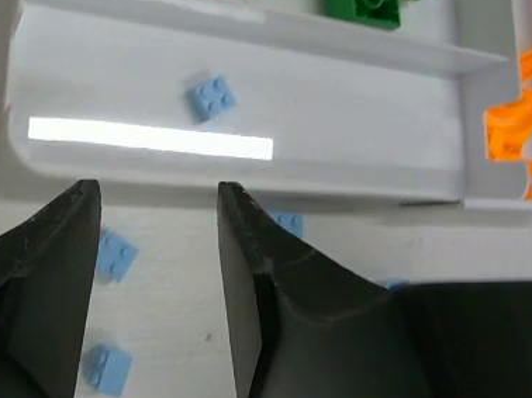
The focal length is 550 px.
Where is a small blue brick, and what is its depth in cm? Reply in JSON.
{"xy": [210, 97], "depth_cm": 24.5}
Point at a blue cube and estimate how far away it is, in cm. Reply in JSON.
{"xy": [117, 252], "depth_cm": 22.1}
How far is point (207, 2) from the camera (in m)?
0.234
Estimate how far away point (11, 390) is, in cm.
7.3
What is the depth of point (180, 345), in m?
0.235
